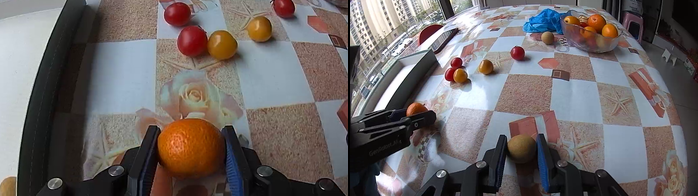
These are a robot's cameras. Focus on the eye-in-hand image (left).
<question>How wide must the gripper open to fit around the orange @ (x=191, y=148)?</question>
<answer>It measures about 3.3 centimeters.</answer>
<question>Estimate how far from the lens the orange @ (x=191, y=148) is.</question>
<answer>Close to 9.0 centimeters.</answer>
